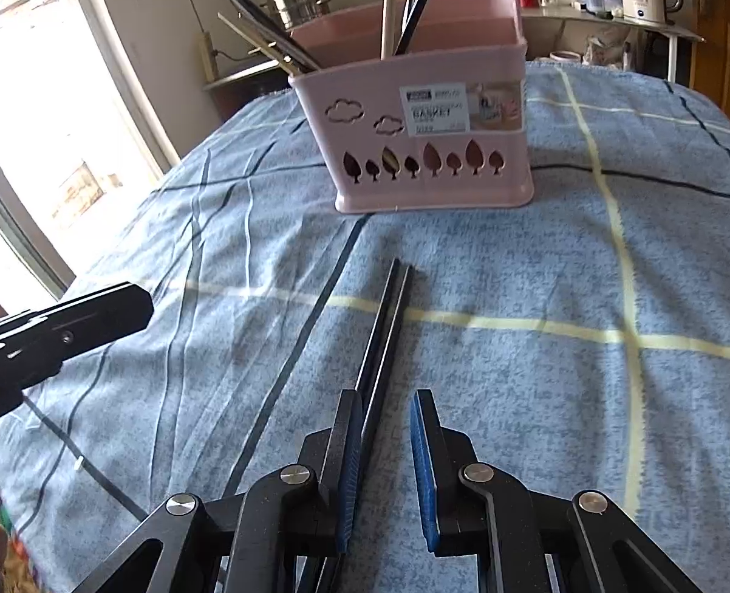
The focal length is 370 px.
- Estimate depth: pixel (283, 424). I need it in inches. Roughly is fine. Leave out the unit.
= 7
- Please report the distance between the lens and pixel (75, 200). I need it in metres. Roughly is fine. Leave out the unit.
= 3.01
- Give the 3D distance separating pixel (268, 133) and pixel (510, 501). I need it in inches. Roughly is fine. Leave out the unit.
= 20
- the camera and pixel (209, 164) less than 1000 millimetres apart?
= yes
